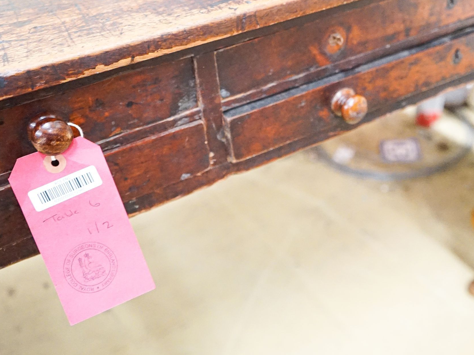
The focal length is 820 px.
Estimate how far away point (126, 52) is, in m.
0.564
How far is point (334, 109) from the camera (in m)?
0.704
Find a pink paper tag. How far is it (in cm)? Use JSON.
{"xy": [82, 230], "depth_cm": 60.5}
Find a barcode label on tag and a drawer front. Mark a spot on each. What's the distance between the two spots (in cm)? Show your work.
Barcode label on tag: pixel (65, 188), depth ≈ 59.1 cm
Drawer front: pixel (398, 22), depth ≈ 71.4 cm
Difference in the image plane ≈ 28.2 cm
Depth difference = 71.4 - 59.1 = 12.3 cm
Distance = √(difference in the image plane² + depth difference²) = √(28.2² + 12.3²) = 30.8 cm
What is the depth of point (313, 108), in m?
0.696
